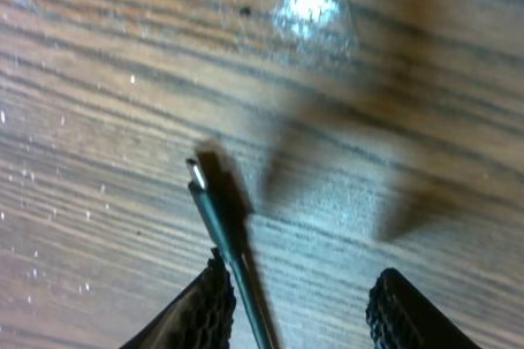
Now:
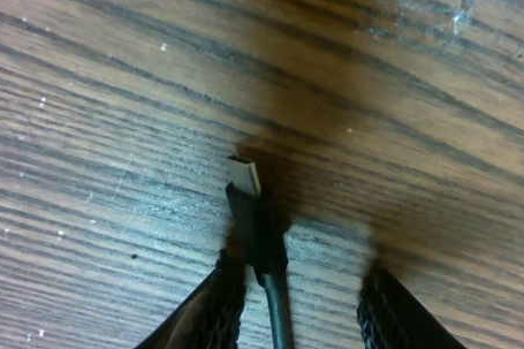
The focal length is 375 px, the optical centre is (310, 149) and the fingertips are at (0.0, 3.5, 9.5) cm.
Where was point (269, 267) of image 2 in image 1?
[233, 246]
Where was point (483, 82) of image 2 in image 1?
[381, 95]
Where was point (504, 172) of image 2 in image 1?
[417, 172]
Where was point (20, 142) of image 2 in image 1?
[53, 149]
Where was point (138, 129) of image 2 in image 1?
[126, 139]
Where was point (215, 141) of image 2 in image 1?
[180, 147]
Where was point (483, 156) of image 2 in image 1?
[394, 158]
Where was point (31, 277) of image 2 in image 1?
[75, 245]
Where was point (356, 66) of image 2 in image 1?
[272, 86]
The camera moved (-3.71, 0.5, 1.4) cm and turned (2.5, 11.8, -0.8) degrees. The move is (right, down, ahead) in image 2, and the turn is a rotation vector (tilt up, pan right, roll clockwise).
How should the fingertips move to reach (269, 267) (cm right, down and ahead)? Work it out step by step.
In image 1: (233, 246)
Lens distortion: small
Corrected for the turn = (233, 246) rotated by (-2.5, -11.8, 0.8) degrees = (144, 269)
Disparity in x = 144 - 269 = -125 px
Pixels from centre = 144 - 310 = -166 px
Depth = (focal length * move right - pixels from centre * move ahead) / disparity = (375 * (-3.71) - (-166) * 1.4) / (-125) = (-1391.25 - (-232.4)) / (-125) = -1158.85 / (-125) = 9.3 cm
Right of the camera = (x - centre x) * depth / focal length = (269 - 310) * 9.3 / 375 = -1.0 cm
Down from the camera = (y - centre y) * depth / focal length = (267 - 149) * 9.3 / 375 = 2.9 cm
From the fingertips = (right, down, depth) - fingertips = (-1.0, 2.9, 9.3) - (0.0, 3.5, 9.5) = (-1.0, -0.6, -0.2) cm
Between the fingers? yes
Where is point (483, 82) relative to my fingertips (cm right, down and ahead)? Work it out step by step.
In image 1: (381, 95)
Lens distortion: small
Corrected for the turn = (381, 95) rotated by (-2.5, -11.8, 0.8) degrees = (303, 113)
Disparity in x = 303 - 483 = -180 px
Pixels from centre = 303 - 310 = -7 px
Depth = (focal length * move right - pixels from centre * move ahead) / disparity = (375 * (-3.71) - (-7) * 1.4) / (-180) = (-1391.25 - (-9.8)) / (-180) = -1381.45 / (-180) = 7.7 cm
Right of the camera = (x - centre x) * depth / focal length = (483 - 310) * 7.7 / 375 = 3.6 cm
Down from the camera = (y - centre y) * depth / focal length = (82 - 149) * 7.7 / 375 = -1.4 cm
From the fingertips = (right, down, depth) - fingertips = (3.6, -1.4, 7.7) - (0.0, 3.5, 9.5) = (3.6, -4.9, -1.8) cm
Between the fingers? no
